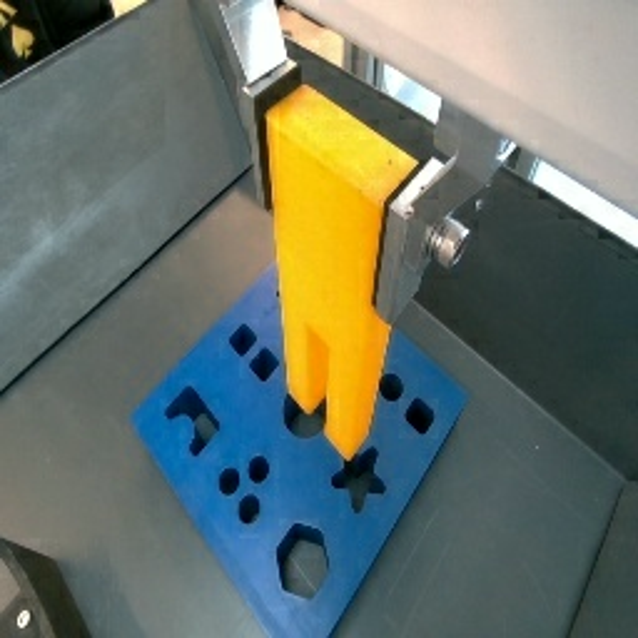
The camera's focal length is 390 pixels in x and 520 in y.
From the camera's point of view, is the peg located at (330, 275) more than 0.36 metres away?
no
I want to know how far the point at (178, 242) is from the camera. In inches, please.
20.5 inches
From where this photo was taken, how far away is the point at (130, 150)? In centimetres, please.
50.7 centimetres
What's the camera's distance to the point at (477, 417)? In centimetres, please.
39.9 centimetres
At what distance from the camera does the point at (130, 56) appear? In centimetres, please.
50.8 centimetres
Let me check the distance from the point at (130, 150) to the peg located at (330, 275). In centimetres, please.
46.3 centimetres
